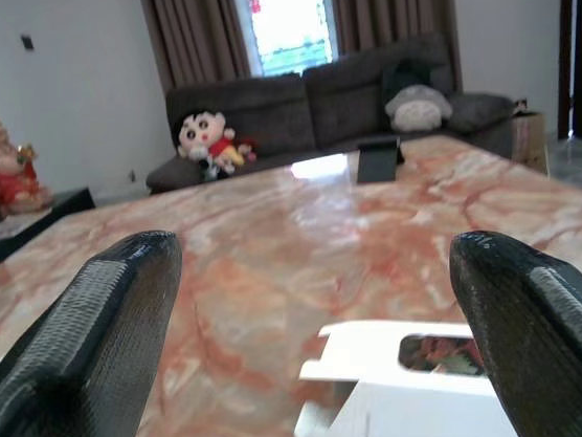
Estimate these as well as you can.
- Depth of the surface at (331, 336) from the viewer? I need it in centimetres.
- 30.7 centimetres
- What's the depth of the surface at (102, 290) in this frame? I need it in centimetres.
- 6.6 centimetres
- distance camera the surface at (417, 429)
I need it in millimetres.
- 237 millimetres
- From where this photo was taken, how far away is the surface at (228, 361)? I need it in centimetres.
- 36.2 centimetres
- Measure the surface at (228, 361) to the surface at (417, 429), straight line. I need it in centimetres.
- 17.6 centimetres
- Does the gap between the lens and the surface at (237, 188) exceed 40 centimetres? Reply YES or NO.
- YES
